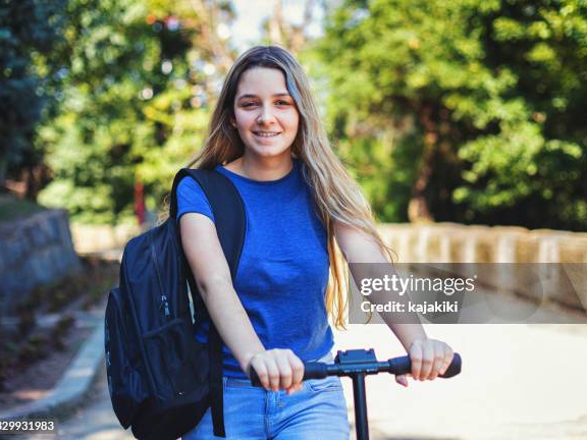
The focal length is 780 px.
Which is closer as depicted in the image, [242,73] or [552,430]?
[242,73]

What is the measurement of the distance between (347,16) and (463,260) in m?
11.9

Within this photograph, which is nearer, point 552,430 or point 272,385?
point 272,385

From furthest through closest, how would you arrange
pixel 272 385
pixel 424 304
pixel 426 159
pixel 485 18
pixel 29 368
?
1. pixel 426 159
2. pixel 485 18
3. pixel 424 304
4. pixel 29 368
5. pixel 272 385

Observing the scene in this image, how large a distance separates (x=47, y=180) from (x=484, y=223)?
76.1ft

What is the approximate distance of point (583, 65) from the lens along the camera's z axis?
11.8 metres

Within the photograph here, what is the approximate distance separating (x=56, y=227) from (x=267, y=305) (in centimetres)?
1552

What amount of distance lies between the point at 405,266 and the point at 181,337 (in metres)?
16.9

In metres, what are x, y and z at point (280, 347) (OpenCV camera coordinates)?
(-0.03, 0.35, 2.12)

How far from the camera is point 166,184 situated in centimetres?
3104

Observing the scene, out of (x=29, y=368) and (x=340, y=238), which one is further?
(x=29, y=368)

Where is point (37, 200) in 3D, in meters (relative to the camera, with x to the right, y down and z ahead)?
(-11.91, -0.92, 36.39)

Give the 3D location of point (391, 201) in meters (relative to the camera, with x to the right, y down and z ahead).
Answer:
(3.88, -0.74, 30.91)

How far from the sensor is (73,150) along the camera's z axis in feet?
115

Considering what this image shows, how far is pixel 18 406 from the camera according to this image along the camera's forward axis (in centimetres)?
554

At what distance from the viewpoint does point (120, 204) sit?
3805cm

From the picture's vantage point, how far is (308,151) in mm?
2291

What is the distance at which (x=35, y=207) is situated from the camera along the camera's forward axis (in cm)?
1729

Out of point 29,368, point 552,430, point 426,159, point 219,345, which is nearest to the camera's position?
point 219,345

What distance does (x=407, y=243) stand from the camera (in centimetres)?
1938

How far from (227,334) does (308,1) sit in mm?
26496

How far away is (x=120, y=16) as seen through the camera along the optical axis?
17292 mm

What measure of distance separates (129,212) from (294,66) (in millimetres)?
36901
